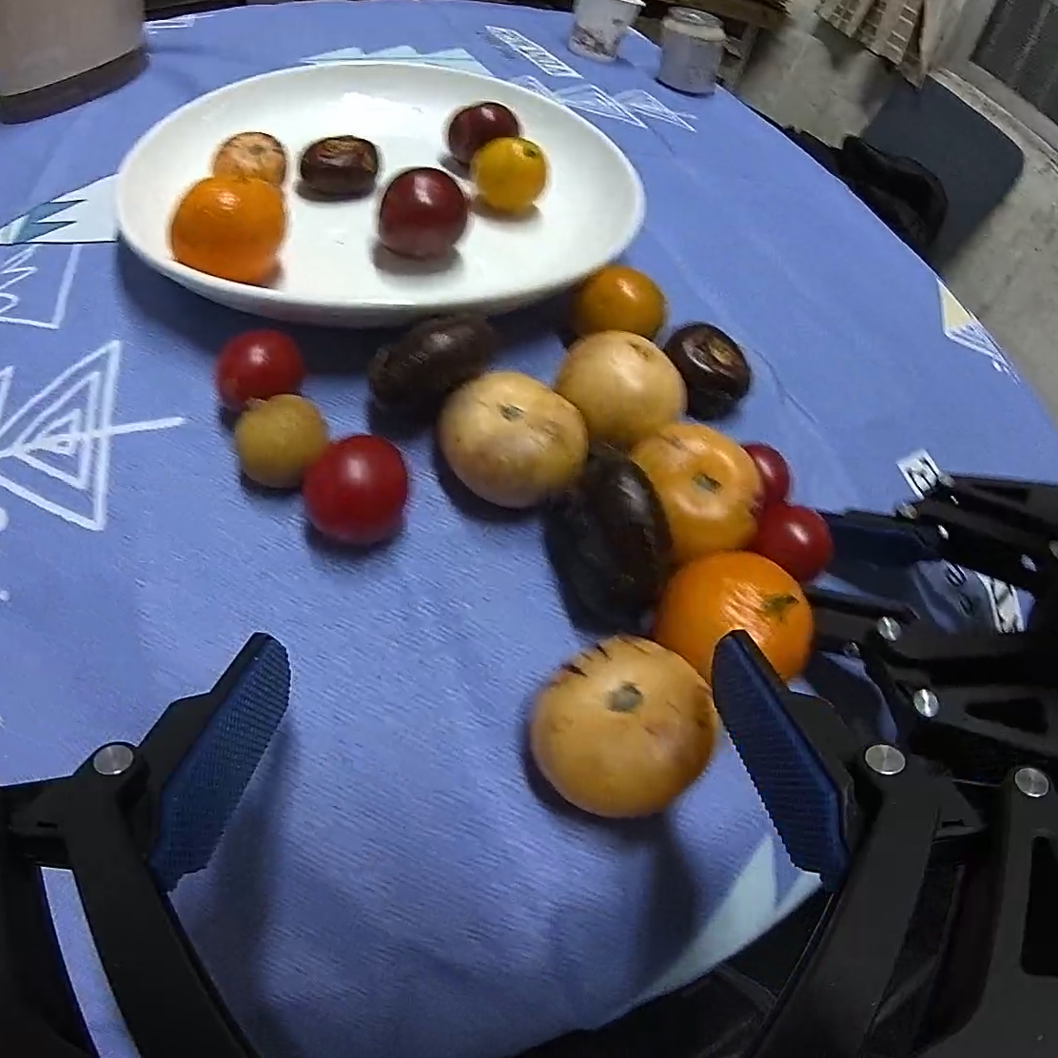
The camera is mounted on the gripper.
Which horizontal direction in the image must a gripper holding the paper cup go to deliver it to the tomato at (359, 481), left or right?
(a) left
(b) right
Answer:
a
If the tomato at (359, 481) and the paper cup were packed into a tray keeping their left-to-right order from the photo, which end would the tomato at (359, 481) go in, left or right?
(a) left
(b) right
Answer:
a
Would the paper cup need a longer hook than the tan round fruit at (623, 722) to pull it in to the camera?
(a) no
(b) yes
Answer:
b
